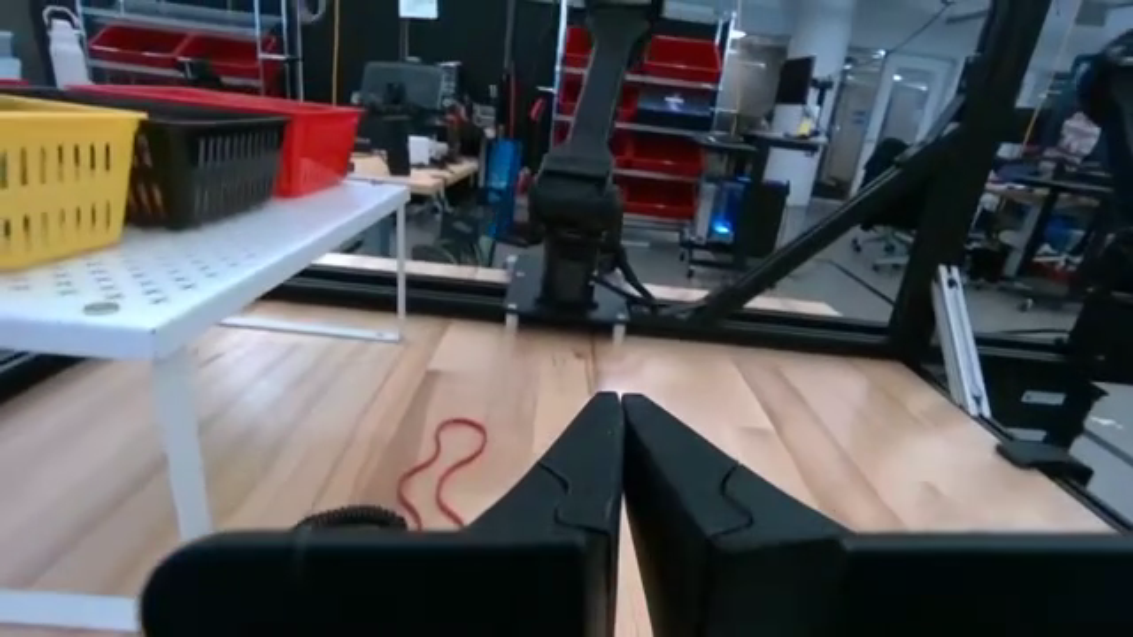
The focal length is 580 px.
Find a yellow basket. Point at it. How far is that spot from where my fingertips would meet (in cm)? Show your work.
Where the fingertips would meet: at (624, 423), depth ≈ 11.0 cm
Yellow basket: at (64, 140), depth ≈ 21.6 cm
Forward = object depth − fingertip depth = 21.6 − 11.0 = 10.6 cm
Right of the fingertips ≈ -20.3 cm
Down from the fingertips ≈ -8.9 cm
Total distance = √(forward² + right² + down²) = √(10.6² + (-20.3)² + (-8.9)²) = 24.6 cm
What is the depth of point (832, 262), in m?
3.82
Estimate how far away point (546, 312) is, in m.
0.57
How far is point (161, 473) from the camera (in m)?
0.32
